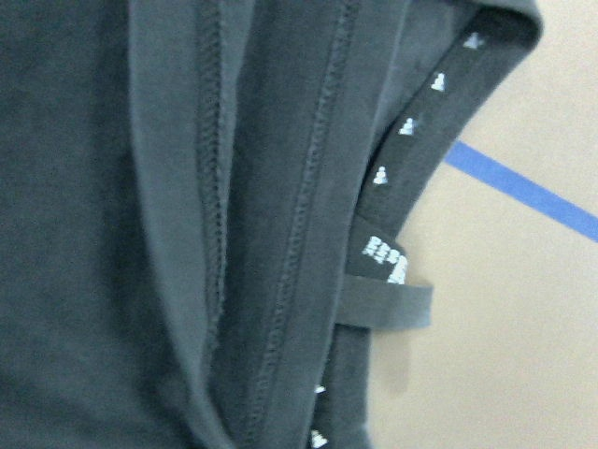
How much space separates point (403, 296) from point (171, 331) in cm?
7.8

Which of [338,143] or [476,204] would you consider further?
[476,204]

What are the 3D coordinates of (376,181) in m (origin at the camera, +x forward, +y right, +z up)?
(0.149, 0.026, 0.014)

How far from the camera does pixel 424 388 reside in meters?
0.174

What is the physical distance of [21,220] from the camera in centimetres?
11.1

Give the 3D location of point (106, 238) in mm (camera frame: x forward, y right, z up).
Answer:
(119, -53, -4)

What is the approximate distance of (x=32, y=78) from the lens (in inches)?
4.30

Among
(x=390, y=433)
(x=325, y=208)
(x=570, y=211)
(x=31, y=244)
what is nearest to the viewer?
(x=31, y=244)

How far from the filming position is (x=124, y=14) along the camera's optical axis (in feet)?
0.375

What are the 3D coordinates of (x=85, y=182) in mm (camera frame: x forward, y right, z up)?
(115, -57, 11)

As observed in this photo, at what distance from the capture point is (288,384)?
0.138 metres

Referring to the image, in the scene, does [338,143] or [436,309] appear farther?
[436,309]

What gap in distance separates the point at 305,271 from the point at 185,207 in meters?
0.041

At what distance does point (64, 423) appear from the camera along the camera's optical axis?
0.398ft

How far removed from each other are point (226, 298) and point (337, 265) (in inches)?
1.43

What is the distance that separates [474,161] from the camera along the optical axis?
16.9 cm

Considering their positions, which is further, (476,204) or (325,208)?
(476,204)

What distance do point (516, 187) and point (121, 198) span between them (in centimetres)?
15.1

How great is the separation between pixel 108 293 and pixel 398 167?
101 millimetres

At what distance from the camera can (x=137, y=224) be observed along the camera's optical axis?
120 mm

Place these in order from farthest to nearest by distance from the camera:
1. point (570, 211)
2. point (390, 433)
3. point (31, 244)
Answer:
point (570, 211) → point (390, 433) → point (31, 244)

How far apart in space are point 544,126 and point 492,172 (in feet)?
0.107

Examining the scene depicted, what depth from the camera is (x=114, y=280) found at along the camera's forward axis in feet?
0.397
